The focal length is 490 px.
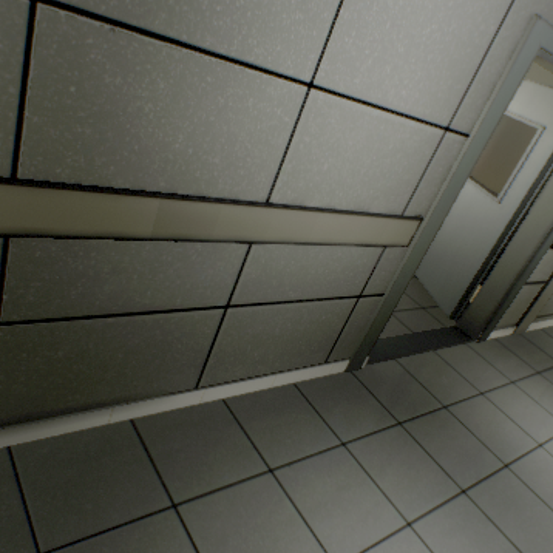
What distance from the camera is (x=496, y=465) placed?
115 inches

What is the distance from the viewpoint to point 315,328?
2.76 m

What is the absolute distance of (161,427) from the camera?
231 cm

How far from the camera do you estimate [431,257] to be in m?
4.91

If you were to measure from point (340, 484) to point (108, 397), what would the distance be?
1168 millimetres

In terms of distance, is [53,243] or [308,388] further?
[308,388]

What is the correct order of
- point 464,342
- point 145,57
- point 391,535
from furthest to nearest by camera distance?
point 464,342
point 391,535
point 145,57

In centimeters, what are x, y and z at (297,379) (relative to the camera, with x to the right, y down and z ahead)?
(13, 61, 293)

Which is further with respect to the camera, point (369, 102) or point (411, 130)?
point (411, 130)

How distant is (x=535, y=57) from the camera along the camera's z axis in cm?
244

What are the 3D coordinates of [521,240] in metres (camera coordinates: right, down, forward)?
(1.98, -0.29, 3.94)

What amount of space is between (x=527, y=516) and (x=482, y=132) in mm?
2080

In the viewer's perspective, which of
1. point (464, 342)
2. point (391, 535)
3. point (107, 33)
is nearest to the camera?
point (107, 33)

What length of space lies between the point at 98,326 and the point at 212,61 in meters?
1.05

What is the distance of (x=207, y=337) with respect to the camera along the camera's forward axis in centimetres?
230

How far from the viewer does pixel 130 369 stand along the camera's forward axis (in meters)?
2.14

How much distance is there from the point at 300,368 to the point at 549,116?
9.39ft

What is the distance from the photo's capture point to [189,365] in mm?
2335

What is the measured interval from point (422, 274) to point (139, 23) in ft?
13.5

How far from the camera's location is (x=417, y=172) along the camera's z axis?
2.46 m

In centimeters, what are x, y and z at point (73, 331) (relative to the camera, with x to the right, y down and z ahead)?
(-75, 20, 185)

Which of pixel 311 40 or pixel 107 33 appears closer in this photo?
pixel 107 33

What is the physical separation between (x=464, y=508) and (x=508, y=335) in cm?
259
